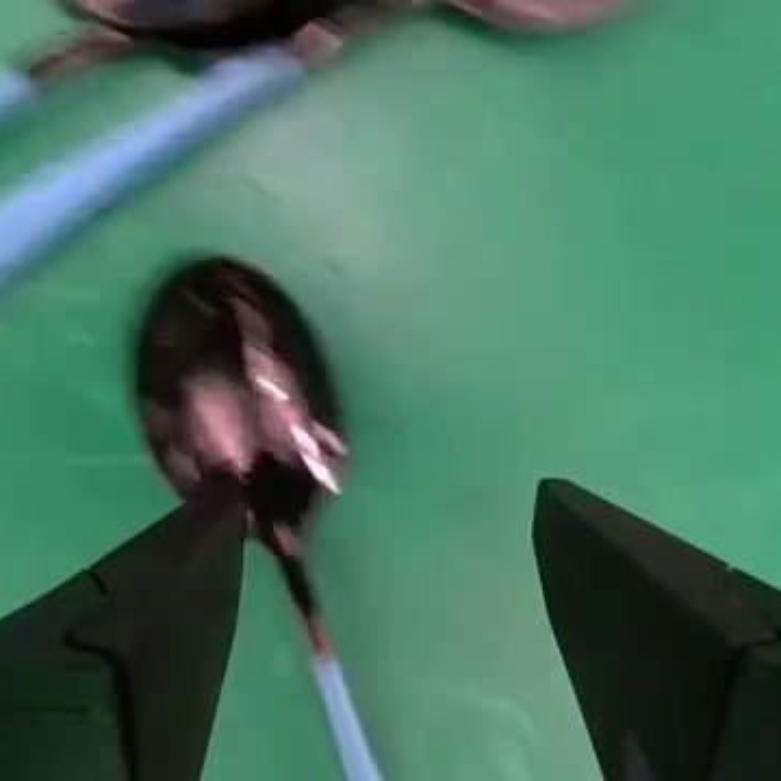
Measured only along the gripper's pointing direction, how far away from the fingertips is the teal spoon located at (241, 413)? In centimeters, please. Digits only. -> 1.9
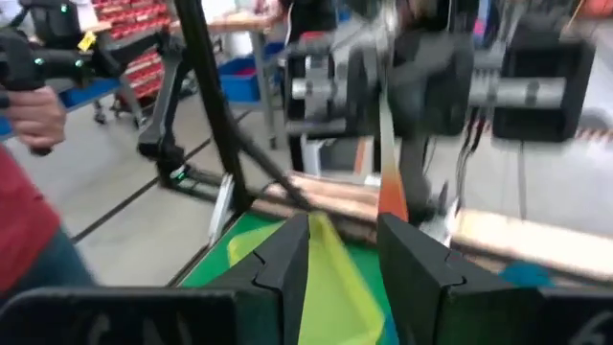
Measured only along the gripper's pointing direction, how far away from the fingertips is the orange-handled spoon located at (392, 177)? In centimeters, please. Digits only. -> 7.8
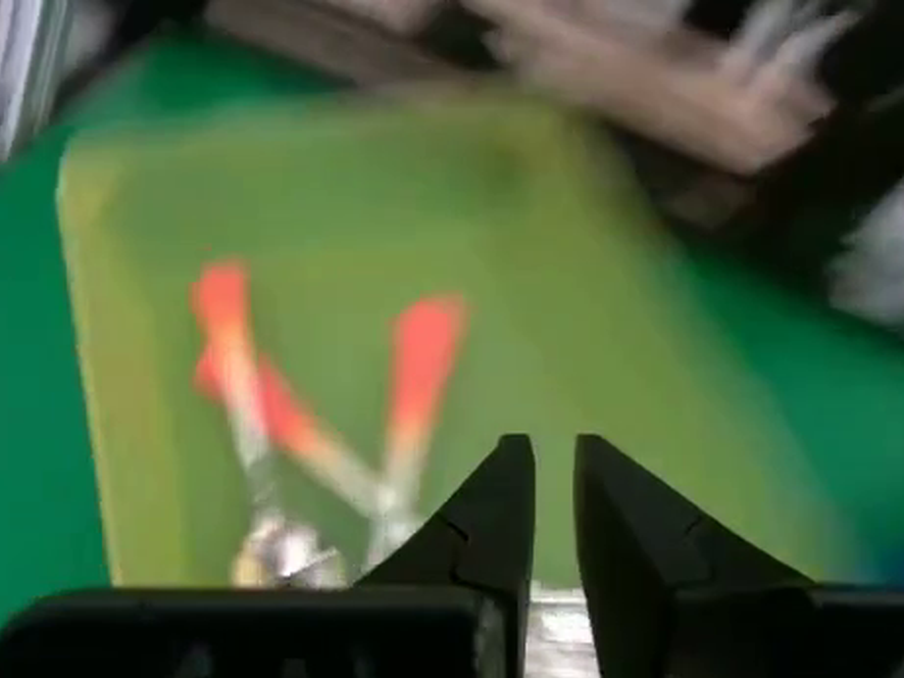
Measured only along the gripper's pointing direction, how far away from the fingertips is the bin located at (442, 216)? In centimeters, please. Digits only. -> 21.5
